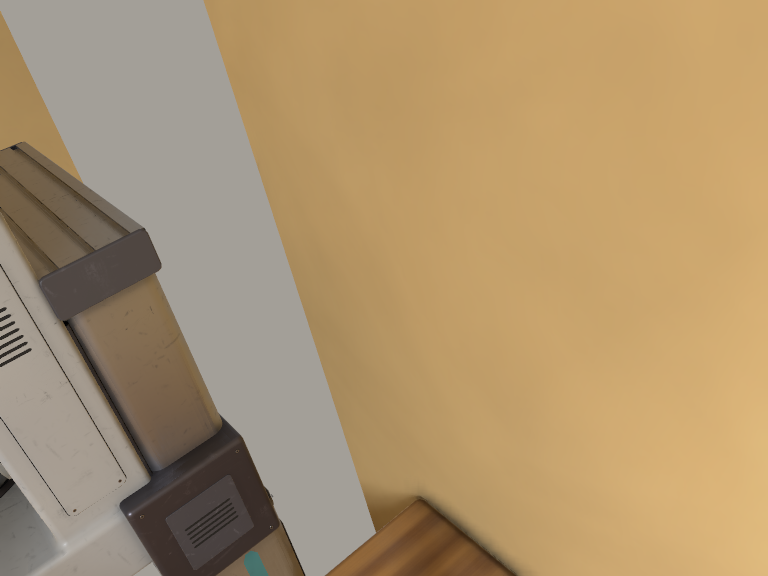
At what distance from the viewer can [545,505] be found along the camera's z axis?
72.3cm

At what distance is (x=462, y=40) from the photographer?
48.5 centimetres

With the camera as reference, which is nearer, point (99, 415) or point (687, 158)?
point (687, 158)

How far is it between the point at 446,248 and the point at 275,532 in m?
0.526

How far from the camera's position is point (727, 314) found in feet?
1.401

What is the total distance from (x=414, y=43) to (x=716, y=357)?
0.297 m

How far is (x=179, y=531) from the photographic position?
0.825 m

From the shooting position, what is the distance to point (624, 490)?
1.973ft

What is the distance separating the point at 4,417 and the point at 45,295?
0.406 feet

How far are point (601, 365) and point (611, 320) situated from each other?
0.049 m

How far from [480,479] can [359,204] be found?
1.116ft

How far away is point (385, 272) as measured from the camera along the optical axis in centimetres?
74.1

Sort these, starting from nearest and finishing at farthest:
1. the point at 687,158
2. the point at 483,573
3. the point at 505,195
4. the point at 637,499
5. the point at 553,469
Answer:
the point at 687,158, the point at 505,195, the point at 637,499, the point at 553,469, the point at 483,573

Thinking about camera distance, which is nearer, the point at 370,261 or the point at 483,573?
the point at 370,261

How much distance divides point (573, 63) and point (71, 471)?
622 mm

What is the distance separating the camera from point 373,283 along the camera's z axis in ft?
2.543

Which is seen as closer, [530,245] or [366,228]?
[530,245]

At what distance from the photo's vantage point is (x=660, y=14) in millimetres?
365

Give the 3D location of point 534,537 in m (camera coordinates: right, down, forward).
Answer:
(0.162, 0.268, 0.779)

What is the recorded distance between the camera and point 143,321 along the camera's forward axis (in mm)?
740

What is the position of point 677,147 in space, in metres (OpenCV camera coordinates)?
(0.161, -0.077, 0.396)

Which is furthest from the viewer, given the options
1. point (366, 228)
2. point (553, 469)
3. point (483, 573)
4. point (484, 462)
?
point (483, 573)

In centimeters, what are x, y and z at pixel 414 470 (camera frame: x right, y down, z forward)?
(4.0, 24.2, 96.0)
